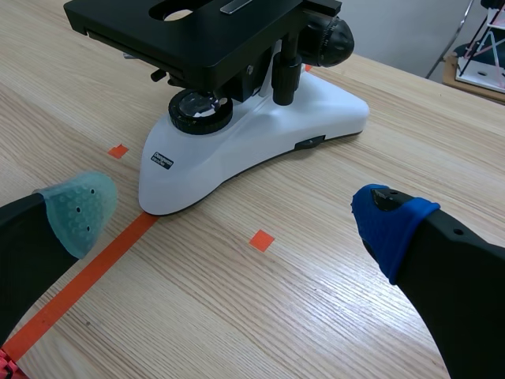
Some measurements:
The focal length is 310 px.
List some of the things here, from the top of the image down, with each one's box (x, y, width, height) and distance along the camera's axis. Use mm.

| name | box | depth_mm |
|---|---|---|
| orange tape strip | [108, 144, 21, 15] | 378 |
| orange tape strip | [2, 212, 156, 150] | 250 |
| orange tape square | [249, 230, 26, 23] | 314 |

